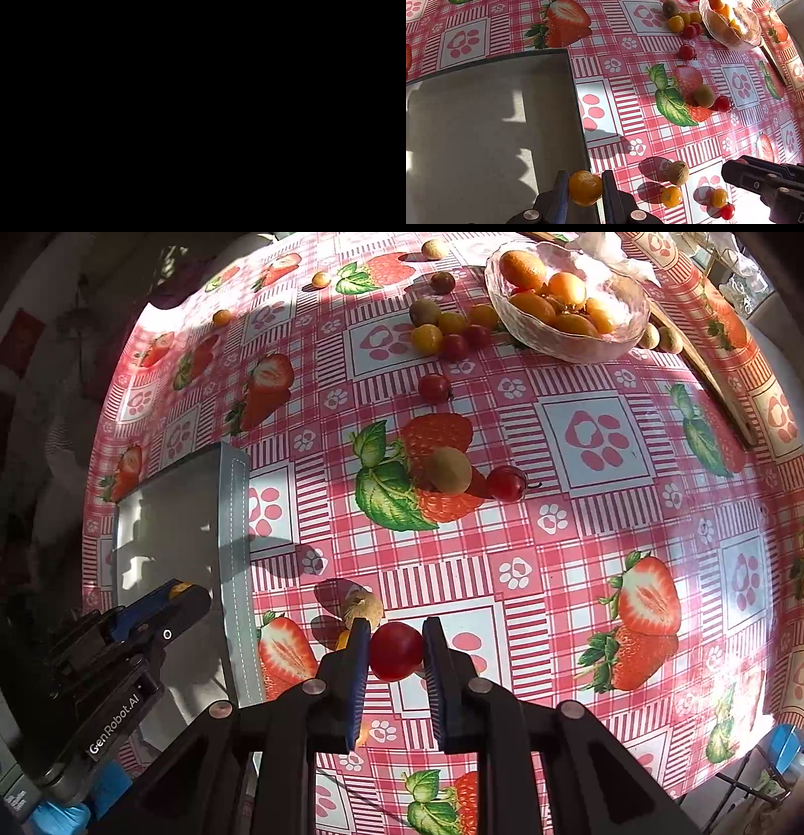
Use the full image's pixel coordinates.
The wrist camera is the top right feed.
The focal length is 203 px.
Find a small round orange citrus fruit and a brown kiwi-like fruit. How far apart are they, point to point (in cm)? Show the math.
Small round orange citrus fruit: pixel (585, 188), depth: about 11.1 cm
Brown kiwi-like fruit: pixel (677, 173), depth: about 18.2 cm
Offset in the image plane: about 9.3 cm
Depth offset = 18.2 - 11.1 = 7.1 cm
Total distance = sqrt(offset in the image plane^2 + depth offset^2) = sqrt(9.3^2 + 7.1^2) = 11.7 cm
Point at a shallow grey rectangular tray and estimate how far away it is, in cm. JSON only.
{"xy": [478, 113], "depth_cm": 19.1}
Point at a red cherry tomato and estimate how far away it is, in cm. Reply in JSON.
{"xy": [727, 211], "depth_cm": 18.3}
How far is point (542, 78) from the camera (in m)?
0.21
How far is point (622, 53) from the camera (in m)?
0.23
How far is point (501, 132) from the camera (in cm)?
18.9
